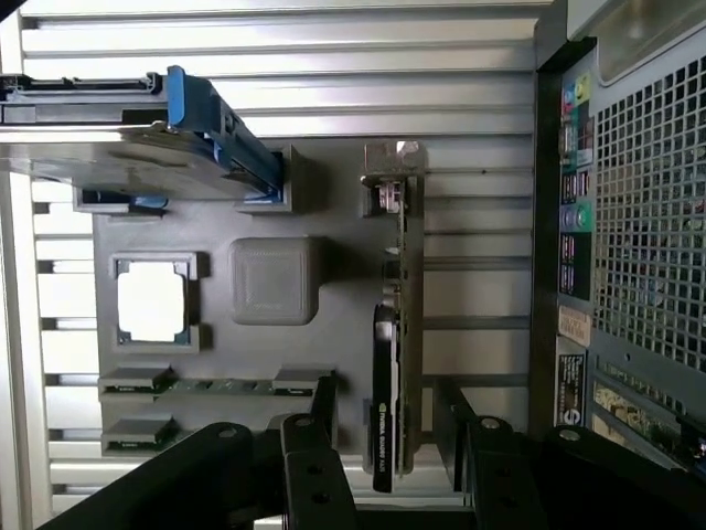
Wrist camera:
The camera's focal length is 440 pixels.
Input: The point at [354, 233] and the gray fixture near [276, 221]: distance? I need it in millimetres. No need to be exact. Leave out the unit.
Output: 51
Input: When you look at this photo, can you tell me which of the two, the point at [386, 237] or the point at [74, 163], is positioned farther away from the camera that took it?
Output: point at [386, 237]
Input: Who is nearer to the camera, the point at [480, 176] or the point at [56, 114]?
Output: point at [56, 114]
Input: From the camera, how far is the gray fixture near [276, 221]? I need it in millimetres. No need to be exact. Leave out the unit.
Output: 281
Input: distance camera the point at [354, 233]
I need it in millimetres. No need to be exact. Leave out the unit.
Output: 281
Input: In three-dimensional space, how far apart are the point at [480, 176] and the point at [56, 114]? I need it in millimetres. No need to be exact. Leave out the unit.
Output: 230
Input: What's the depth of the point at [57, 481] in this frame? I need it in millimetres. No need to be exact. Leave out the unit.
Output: 305
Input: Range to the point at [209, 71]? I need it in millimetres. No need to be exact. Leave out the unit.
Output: 283
